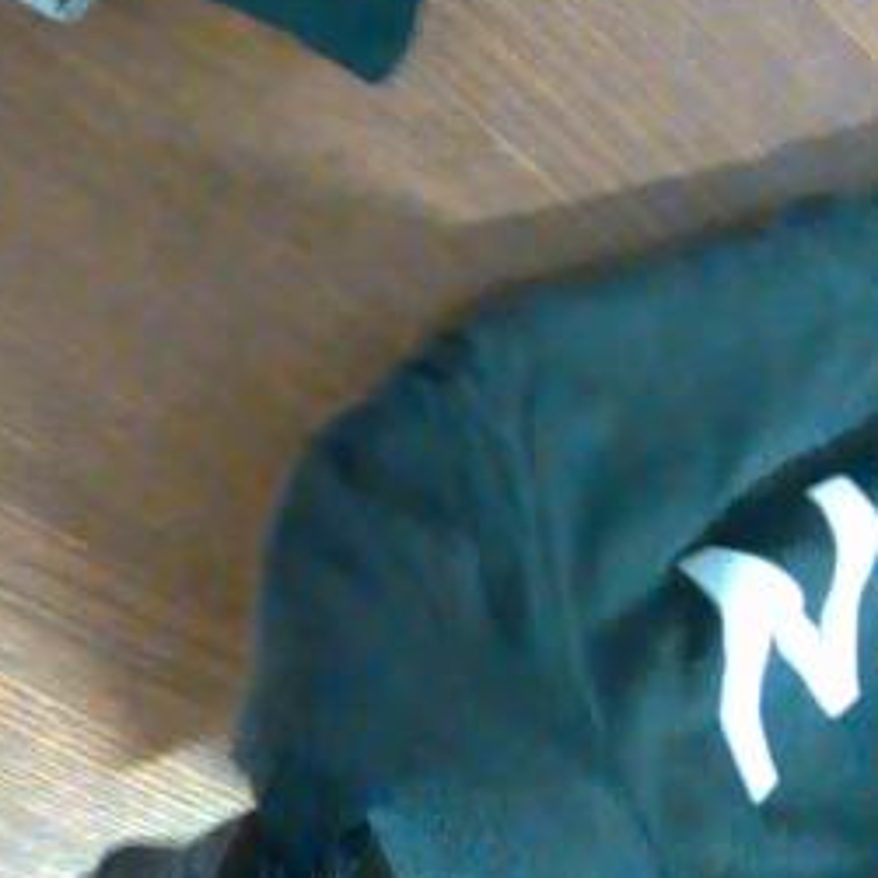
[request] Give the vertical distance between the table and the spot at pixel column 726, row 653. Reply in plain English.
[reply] It's 1.8 cm up.
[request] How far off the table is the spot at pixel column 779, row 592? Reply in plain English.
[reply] It's 1.8 cm up.
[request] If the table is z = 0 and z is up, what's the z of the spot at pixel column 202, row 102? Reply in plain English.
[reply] Its height is 0.0 cm.
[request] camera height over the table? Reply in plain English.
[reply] It's 27.0 cm up.
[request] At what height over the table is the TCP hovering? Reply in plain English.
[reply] I'd estimate 18.4 cm.
